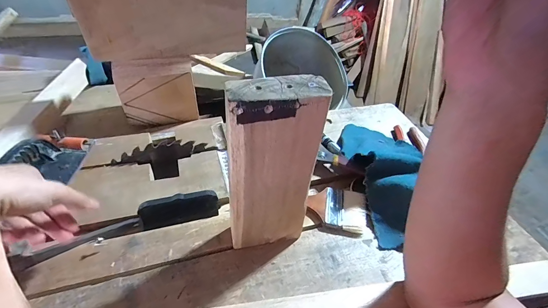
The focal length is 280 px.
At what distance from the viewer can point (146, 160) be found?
1.670ft

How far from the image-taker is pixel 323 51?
732mm

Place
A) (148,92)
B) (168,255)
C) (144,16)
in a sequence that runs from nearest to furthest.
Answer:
(168,255)
(144,16)
(148,92)

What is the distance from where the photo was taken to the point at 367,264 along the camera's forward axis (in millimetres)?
392

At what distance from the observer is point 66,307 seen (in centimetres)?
32.4

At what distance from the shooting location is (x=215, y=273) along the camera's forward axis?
14.36 inches

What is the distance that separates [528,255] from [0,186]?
654 millimetres

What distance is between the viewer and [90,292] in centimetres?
33.7

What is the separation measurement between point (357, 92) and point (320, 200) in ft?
7.198

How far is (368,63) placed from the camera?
2.345 metres

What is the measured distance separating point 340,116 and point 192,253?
0.427m

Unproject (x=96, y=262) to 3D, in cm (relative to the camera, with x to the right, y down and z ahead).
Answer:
(-23.0, 14.1, 36.4)

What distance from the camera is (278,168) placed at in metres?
0.301

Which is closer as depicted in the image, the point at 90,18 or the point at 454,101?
the point at 454,101

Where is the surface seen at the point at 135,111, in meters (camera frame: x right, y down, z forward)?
(-0.279, -0.085, 0.568)

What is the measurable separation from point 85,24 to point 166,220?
1.129 ft

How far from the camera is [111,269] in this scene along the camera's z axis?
35.9 centimetres

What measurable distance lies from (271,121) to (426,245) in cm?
19.1

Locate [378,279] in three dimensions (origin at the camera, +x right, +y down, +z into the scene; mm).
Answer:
(141, 170, 381)

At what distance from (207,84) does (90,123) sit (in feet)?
0.948

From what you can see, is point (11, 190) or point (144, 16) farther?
point (144, 16)

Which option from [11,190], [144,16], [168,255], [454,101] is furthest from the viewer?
[144,16]
